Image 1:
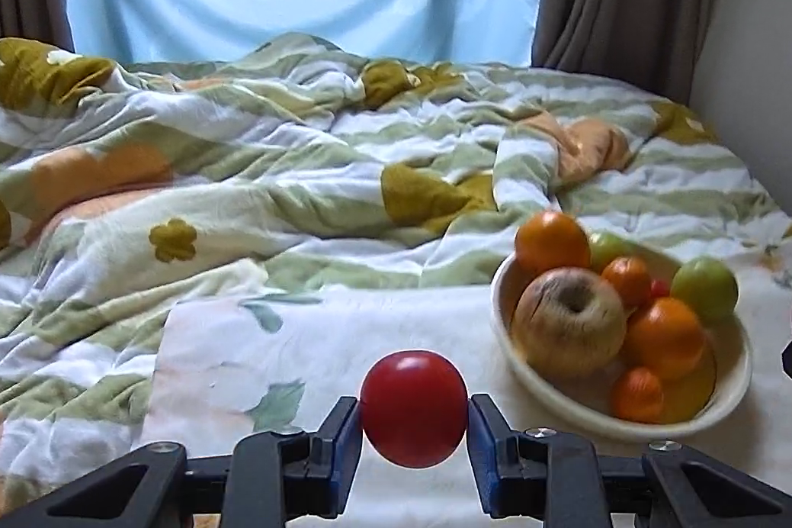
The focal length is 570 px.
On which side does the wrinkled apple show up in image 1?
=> right
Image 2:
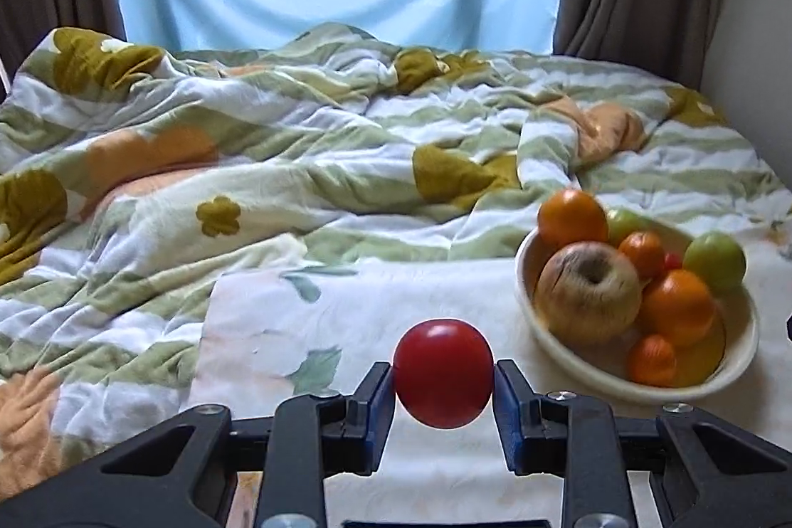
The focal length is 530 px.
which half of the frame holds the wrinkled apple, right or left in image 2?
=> right
